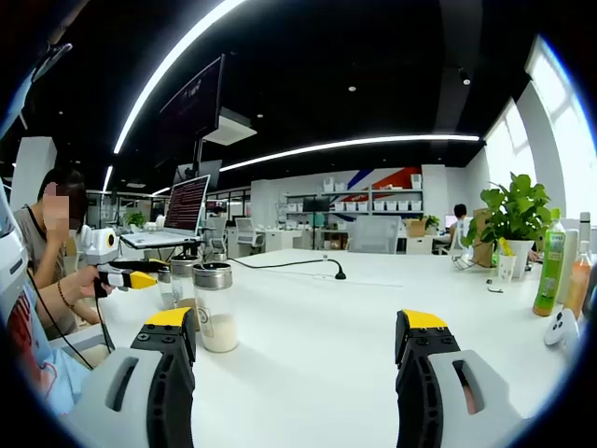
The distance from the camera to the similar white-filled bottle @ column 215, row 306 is 22cm.
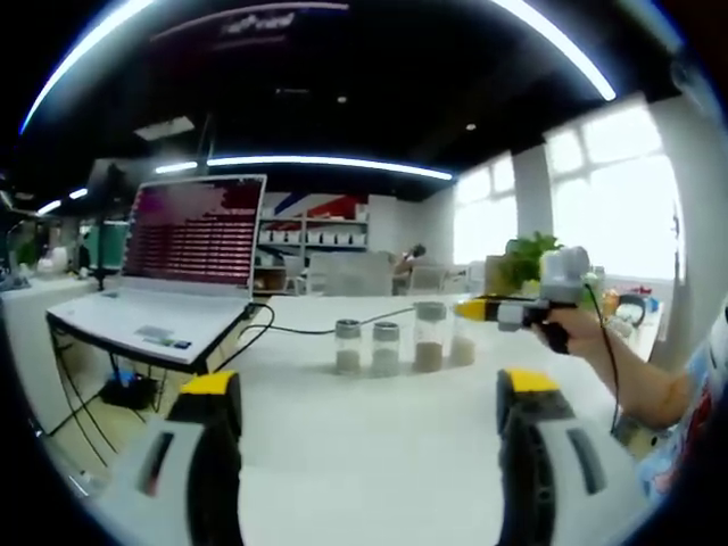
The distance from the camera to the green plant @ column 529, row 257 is 94cm.
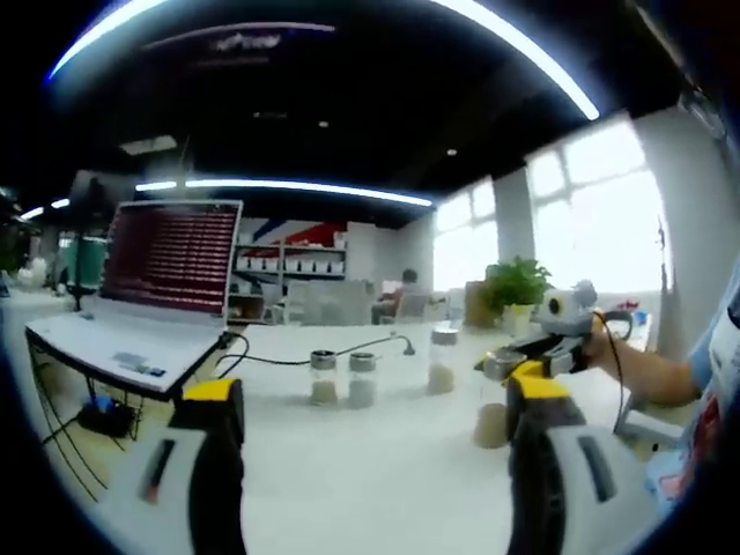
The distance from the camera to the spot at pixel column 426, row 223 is 498cm.
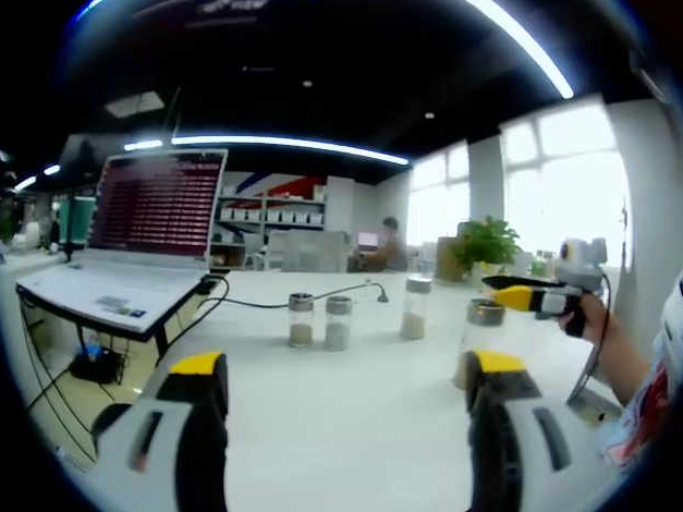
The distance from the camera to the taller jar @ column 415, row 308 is 43cm.
